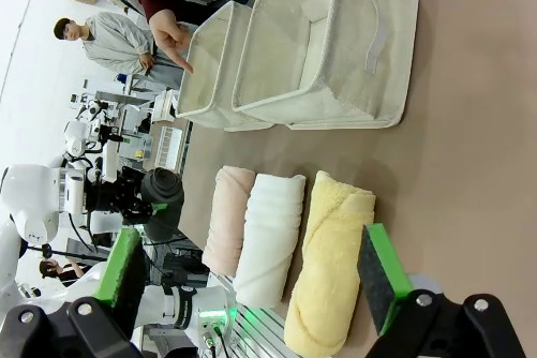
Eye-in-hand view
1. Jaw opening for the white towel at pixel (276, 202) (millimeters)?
Roughly 77 mm.
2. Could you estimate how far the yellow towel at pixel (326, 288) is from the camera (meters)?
Close to 0.422 m.
